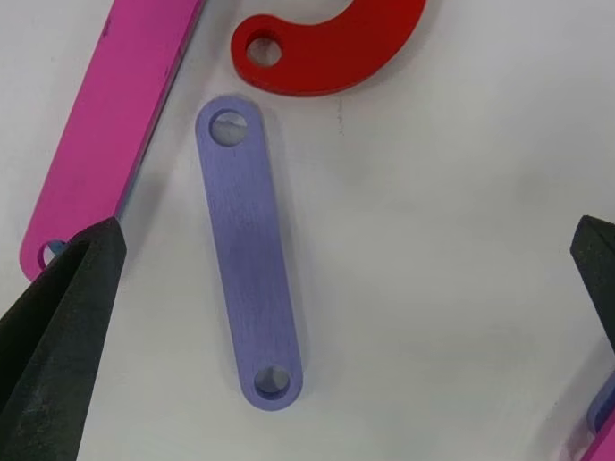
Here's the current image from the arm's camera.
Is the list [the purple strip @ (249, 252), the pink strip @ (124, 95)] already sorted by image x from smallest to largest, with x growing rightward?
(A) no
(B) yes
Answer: (A)
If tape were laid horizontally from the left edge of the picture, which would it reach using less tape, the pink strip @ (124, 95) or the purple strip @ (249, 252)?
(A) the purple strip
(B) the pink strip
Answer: (B)
